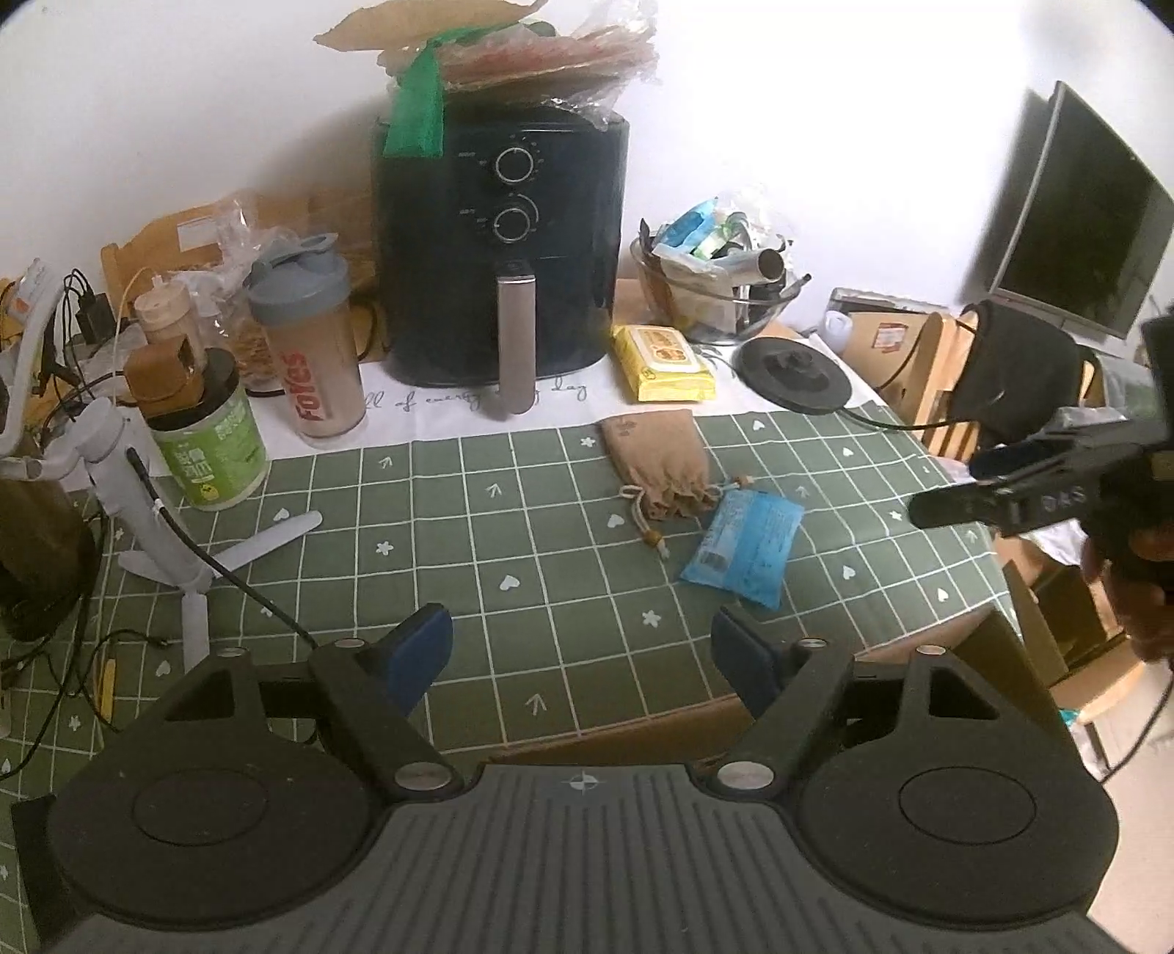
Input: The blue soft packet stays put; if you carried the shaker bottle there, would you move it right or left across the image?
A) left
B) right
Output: B
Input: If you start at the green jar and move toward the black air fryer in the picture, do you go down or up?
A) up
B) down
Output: A
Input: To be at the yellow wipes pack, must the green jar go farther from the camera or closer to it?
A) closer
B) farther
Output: B
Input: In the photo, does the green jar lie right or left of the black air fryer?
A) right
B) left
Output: B
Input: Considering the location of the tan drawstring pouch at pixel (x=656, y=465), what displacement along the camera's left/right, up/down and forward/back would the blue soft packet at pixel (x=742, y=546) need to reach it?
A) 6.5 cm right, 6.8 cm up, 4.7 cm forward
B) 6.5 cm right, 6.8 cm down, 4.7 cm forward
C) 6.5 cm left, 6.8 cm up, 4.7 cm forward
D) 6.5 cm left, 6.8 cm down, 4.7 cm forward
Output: C
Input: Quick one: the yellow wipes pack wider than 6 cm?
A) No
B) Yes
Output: B
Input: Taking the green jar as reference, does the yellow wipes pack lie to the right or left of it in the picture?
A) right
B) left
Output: A
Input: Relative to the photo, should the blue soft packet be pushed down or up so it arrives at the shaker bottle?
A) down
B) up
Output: B
